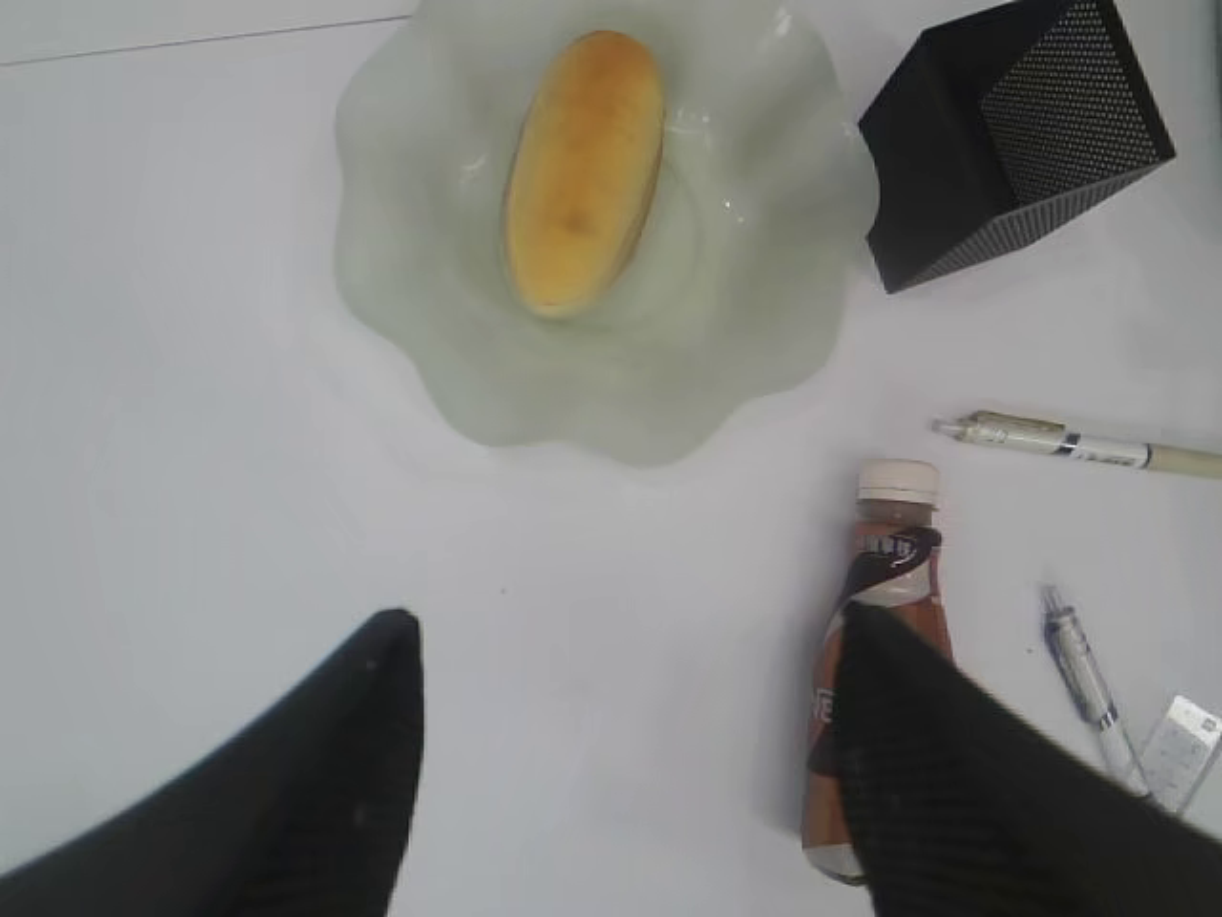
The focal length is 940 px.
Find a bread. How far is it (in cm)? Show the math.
Pixel: (579, 199)
Edges: (515, 157), (654, 193)
Apparent size = sqrt((654 - 515)^2 + (193 - 157)^2) = 144 px
True size ≈ 5.7 cm
Distance = focal length * true size / apparent size = 940 * 5.7 / 144 = 37.2 cm
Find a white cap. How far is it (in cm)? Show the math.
Pixel: (905, 482)
Edges: (860, 478), (938, 484)
Apparent size = sqrt((938 - 860)^2 + (484 - 478)^2) = 78 px
True size ≈ 3.0 cm
Distance = focal length * true size / apparent size = 940 * 3.0 / 78 = 36.2 cm
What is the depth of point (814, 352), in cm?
37.5
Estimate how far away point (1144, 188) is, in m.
0.443
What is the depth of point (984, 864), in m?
0.078
